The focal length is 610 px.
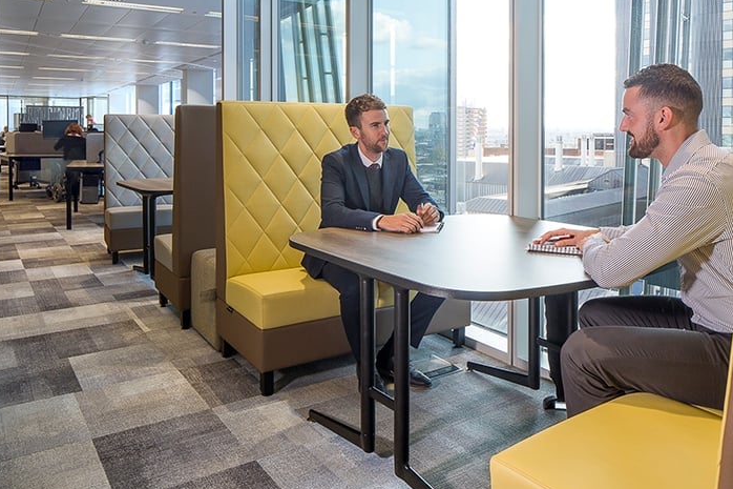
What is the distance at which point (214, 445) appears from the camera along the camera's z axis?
7.12 feet

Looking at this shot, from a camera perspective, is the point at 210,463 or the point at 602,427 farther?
the point at 210,463

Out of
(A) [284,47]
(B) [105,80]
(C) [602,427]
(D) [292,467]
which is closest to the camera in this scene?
(C) [602,427]

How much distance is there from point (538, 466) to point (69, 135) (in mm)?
9237

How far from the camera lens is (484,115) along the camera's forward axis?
3145 millimetres

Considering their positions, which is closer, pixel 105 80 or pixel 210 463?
pixel 210 463

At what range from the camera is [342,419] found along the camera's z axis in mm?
2365

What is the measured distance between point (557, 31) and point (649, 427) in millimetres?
1970

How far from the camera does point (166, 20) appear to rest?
928cm

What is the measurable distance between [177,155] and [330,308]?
1288 mm

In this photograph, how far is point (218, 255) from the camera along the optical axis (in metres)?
2.87

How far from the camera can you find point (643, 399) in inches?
54.0

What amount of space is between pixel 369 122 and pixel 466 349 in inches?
51.7

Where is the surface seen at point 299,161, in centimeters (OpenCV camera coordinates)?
(-32, -40, 295)

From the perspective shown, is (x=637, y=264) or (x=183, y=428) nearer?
(x=637, y=264)

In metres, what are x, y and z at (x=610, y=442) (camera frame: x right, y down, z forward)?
(0.46, 0.37, 1.16)

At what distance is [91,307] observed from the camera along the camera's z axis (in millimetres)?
3980

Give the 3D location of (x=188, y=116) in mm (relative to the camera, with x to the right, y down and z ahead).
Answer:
(-948, -683, 3298)

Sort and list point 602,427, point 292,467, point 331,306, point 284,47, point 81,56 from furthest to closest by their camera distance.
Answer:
1. point 81,56
2. point 284,47
3. point 331,306
4. point 292,467
5. point 602,427

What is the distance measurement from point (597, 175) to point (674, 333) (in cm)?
117

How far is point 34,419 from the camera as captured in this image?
2394mm

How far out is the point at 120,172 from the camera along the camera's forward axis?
5431mm

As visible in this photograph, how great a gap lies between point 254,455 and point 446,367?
1.10 m
